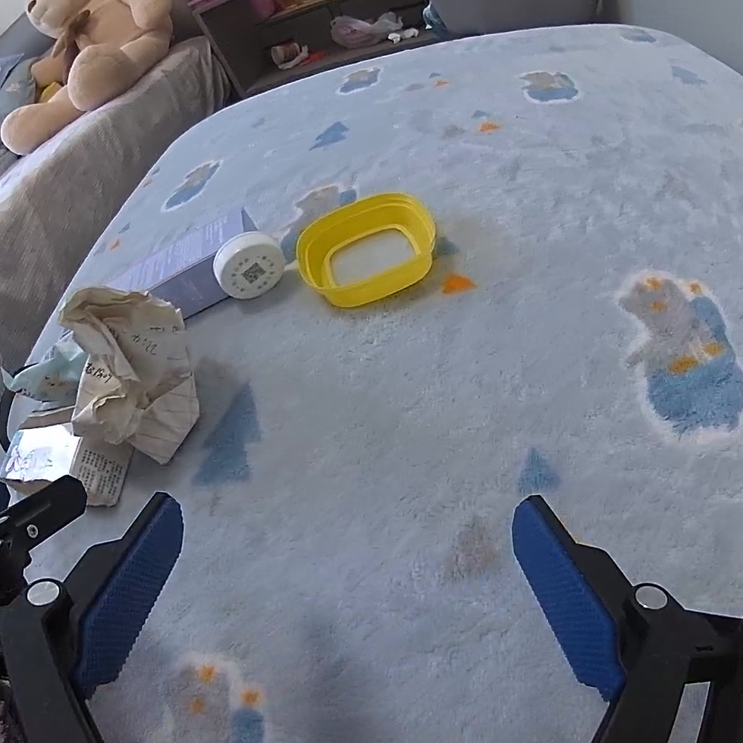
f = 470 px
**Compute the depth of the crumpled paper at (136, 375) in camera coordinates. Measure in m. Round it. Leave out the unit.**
0.19

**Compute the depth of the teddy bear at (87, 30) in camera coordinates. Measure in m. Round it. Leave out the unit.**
1.11

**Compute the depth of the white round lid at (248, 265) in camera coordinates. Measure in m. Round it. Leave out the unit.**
0.24

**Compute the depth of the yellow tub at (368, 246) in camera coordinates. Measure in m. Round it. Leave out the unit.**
0.26

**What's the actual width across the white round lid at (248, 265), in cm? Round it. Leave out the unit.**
4

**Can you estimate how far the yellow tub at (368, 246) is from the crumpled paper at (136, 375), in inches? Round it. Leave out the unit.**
6

